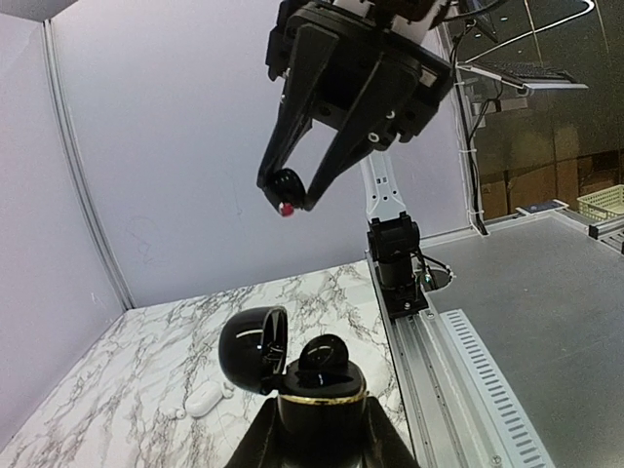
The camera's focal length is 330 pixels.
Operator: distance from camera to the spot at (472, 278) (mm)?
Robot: 562 millimeters
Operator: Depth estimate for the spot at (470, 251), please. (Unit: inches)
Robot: 26.3 inches
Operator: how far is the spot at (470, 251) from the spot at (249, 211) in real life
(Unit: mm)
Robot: 526 millimeters
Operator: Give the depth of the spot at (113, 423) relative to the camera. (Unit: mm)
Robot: 398 millimeters
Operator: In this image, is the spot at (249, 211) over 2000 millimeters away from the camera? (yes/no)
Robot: No
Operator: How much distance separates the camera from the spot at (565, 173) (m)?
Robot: 2.309 meters
